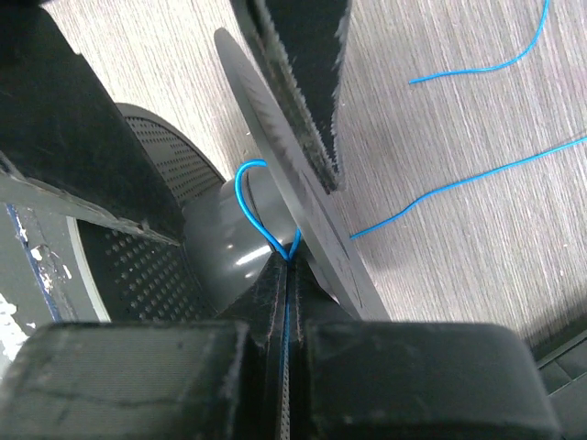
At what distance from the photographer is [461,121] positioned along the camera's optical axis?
26.6cm

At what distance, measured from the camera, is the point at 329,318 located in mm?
83

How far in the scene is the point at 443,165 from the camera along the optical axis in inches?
10.72

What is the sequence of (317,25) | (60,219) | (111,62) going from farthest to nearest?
(60,219), (111,62), (317,25)

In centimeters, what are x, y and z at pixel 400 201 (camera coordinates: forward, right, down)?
(28.1, 8.2, -1.4)

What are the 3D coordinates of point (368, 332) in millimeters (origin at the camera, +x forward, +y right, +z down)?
(34, 7, 11)

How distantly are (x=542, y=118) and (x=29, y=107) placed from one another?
0.30m

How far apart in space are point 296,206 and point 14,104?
68 millimetres

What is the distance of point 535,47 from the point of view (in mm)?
252

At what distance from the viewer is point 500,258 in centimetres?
27.7

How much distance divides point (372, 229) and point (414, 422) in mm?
263

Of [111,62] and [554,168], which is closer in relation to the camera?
[554,168]

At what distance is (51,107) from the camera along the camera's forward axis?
8.9cm

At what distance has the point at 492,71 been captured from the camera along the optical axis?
25.8 cm

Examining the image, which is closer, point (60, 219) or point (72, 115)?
point (72, 115)

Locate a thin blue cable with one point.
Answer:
(238, 193)

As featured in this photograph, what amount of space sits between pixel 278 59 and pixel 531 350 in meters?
0.32

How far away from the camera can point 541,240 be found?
27.1 cm
